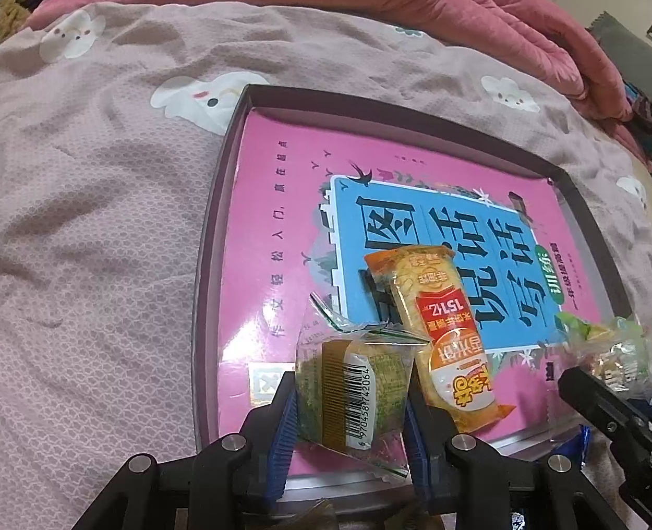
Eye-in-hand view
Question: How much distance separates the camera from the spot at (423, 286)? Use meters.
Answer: 0.141

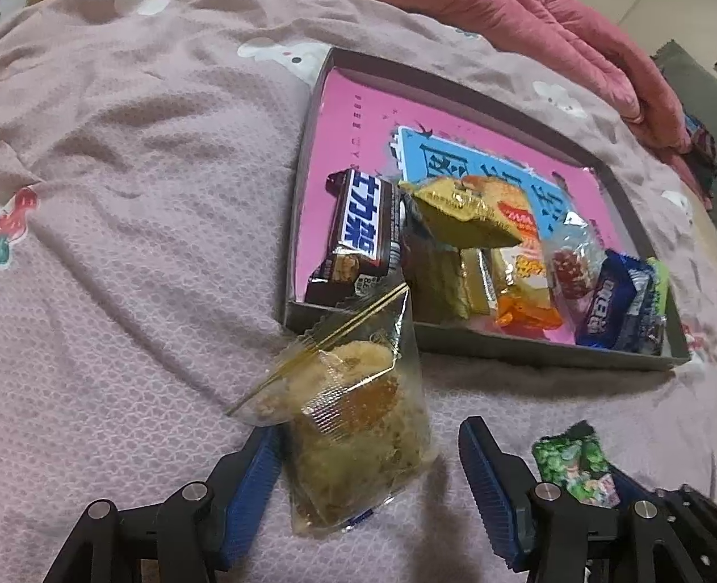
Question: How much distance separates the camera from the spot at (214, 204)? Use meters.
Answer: 0.151

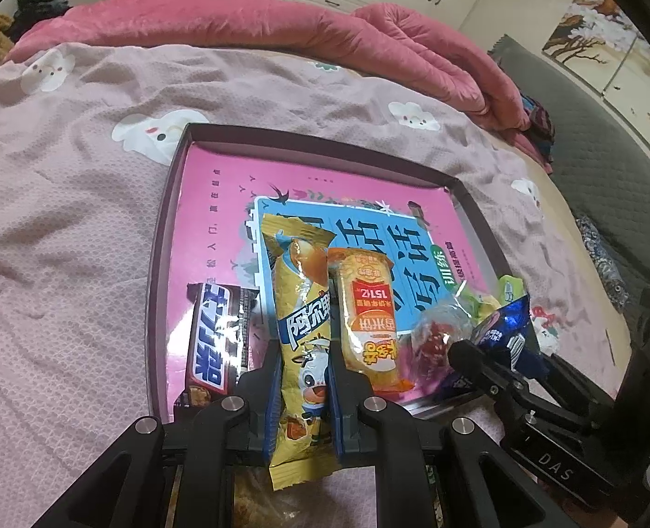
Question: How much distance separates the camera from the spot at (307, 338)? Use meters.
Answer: 0.104

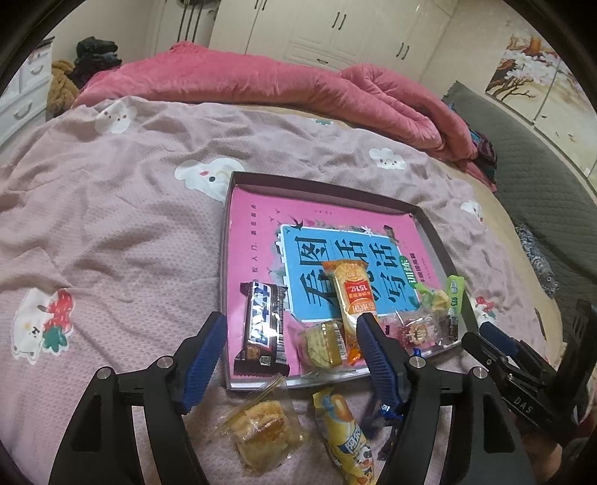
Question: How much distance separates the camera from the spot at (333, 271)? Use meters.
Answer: 0.219

